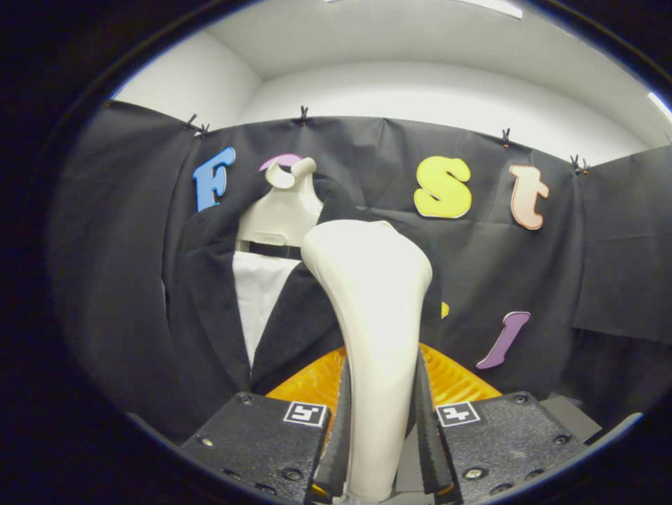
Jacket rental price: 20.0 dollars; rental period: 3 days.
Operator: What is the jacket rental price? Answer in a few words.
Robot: 20.0 dollars
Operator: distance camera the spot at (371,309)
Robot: 12 cm
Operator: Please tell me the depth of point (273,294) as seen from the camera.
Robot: 25 cm
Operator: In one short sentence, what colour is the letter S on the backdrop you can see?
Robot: The letter S is yellow.
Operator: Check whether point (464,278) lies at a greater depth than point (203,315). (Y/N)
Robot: Y
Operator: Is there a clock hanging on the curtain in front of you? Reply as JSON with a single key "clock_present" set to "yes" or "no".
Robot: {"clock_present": "no"}
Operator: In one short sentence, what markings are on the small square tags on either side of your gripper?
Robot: The tags have black-and-white blocky patterns like fiducial markers.
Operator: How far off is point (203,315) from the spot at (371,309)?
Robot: 24 cm
